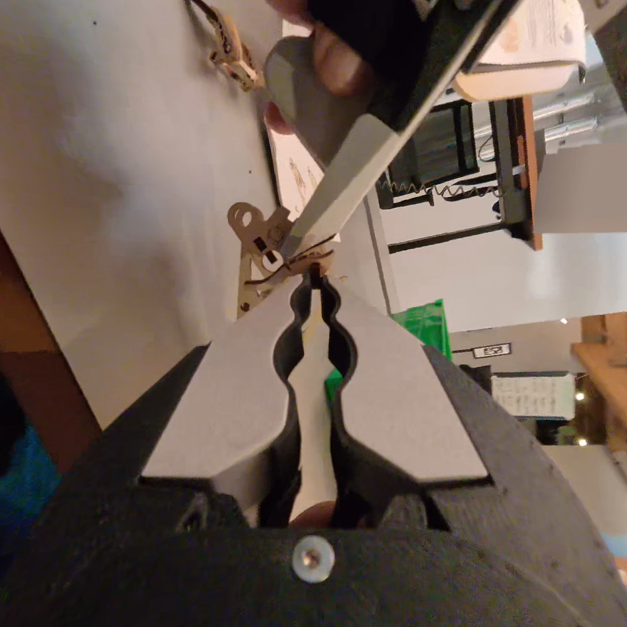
The camera sees the surface at 547,287 at a depth of 438 cm.
Along the camera's viewing axis, the surface at 389,177 is 229 cm out.
Judging by eye, the surface at 437,231 is 442 cm from the camera.
When the surface at 554,407 and the surface at 451,467 are compared by distance to the camera, the closer is the surface at 451,467.
Taking depth into account, the surface at 391,6 and the surface at 547,287 are 516 cm apart.
The surface at 394,40 has a depth from the camera of 11 cm.
